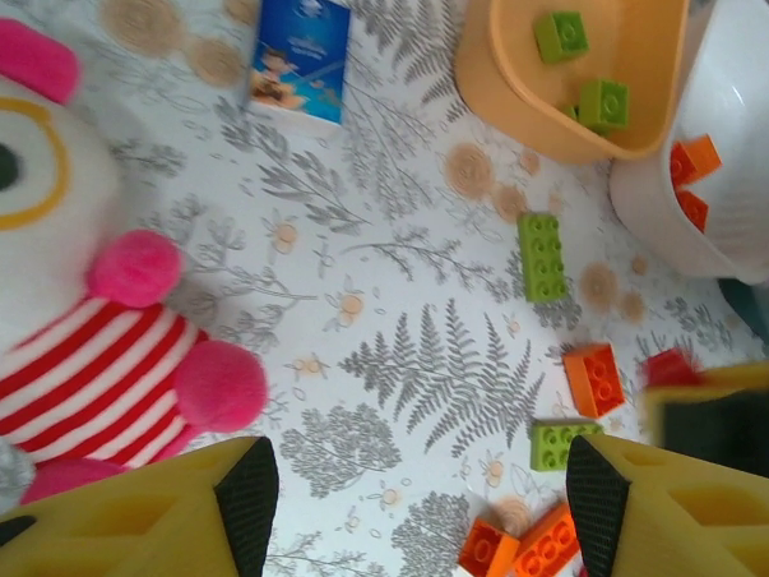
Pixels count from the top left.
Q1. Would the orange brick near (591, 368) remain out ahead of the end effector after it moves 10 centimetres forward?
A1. yes

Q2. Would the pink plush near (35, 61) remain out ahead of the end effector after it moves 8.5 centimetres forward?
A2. yes

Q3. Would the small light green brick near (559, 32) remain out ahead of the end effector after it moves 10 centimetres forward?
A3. yes

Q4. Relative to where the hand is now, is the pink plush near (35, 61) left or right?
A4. left

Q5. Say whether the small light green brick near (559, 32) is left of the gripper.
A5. no

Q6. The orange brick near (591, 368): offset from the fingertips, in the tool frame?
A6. 12.8 centimetres to the right, 14.7 centimetres down, 22.9 centimetres forward

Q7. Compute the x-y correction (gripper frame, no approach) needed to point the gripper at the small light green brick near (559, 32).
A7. 10.7 centimetres to the right, 7.5 centimetres up

